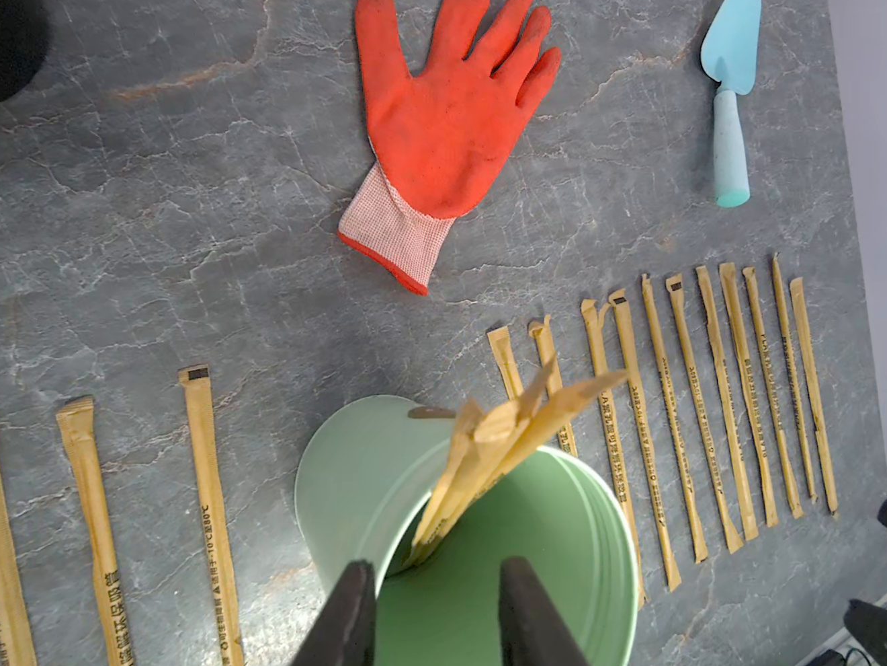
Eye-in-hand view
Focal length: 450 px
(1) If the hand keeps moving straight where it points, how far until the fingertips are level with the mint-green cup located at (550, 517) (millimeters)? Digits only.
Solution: 86
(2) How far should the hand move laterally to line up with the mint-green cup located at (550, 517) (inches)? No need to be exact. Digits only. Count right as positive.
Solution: 2
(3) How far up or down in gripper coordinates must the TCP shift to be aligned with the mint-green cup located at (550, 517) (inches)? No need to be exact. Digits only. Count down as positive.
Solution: 3
